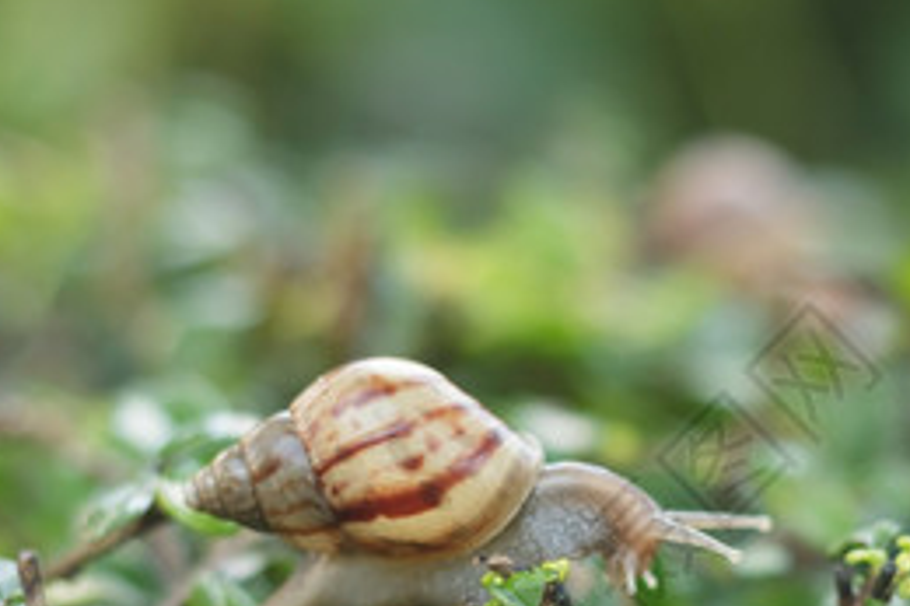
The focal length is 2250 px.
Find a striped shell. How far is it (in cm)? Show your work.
Position in the image: (376, 467)
Edge pixels: (194, 478), (540, 460)
Size in pixels = √((540 − 194)² + (478 − 460)²) = 346 px
True size ≈ 3.9 cm
Depth = focal length × true size ÷ size in pixels = 2250 × 3.9 ÷ 346 = 25.4 cm
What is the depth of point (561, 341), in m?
0.36
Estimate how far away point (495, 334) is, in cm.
36.2
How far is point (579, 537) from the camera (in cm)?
26.2
